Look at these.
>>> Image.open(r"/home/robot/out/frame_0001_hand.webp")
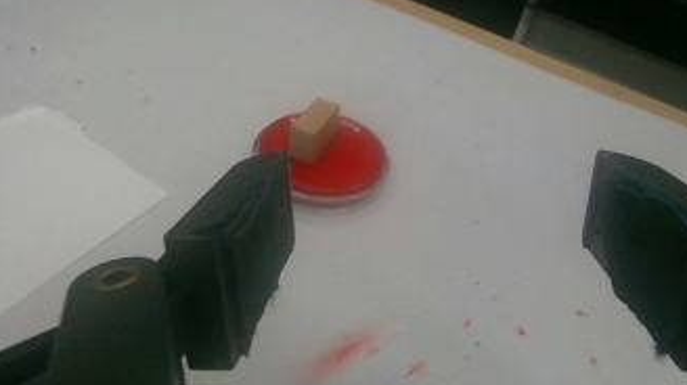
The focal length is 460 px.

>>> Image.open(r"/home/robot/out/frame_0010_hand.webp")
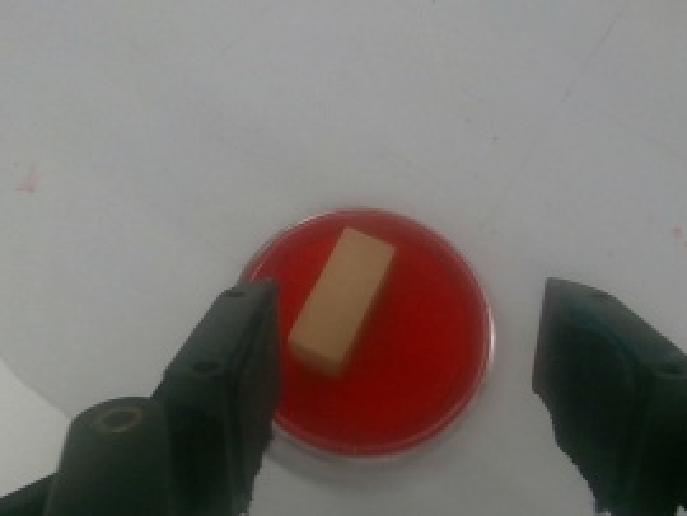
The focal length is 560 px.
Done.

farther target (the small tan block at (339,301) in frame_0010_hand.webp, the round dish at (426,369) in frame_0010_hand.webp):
the round dish
